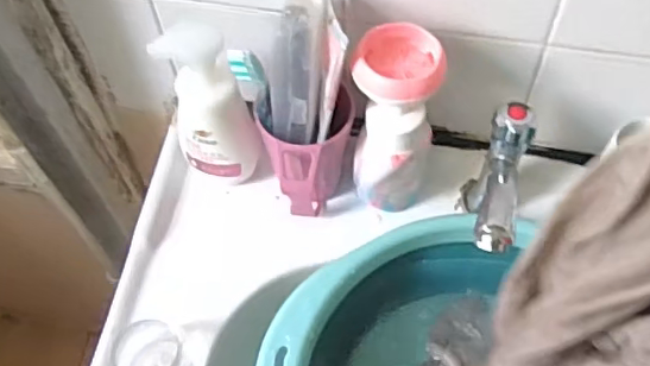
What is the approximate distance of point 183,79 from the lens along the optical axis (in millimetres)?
523

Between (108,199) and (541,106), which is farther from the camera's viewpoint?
(108,199)

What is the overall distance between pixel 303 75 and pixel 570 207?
0.764 ft

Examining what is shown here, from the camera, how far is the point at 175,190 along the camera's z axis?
0.609 m

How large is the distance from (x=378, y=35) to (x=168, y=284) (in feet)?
0.902

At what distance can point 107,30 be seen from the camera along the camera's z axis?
600 millimetres

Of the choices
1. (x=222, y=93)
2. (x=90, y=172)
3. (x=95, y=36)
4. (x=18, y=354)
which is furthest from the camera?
(x=18, y=354)

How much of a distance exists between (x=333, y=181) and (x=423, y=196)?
0.276 ft

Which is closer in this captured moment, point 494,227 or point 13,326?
point 494,227

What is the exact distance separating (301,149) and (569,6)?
221 mm

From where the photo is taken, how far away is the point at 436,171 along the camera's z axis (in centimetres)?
61.1

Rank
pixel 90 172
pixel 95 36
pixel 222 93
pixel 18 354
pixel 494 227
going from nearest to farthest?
pixel 494 227 < pixel 222 93 < pixel 95 36 < pixel 90 172 < pixel 18 354

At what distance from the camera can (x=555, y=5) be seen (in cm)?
47.1

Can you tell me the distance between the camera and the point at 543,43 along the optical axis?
1.650 feet

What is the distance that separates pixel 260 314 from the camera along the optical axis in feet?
1.847

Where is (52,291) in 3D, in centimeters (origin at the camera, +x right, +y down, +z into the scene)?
(-57.4, 23.1, 147.2)

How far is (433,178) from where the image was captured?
61.2 centimetres

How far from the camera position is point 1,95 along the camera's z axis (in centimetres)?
62.5

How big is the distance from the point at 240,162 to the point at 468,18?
8.75 inches

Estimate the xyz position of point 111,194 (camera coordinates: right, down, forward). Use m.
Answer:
(-0.228, 0.013, 0.743)

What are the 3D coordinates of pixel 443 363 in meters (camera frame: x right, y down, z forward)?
(0.100, 0.151, 0.556)

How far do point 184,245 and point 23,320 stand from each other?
1022 millimetres

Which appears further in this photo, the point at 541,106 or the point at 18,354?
the point at 18,354
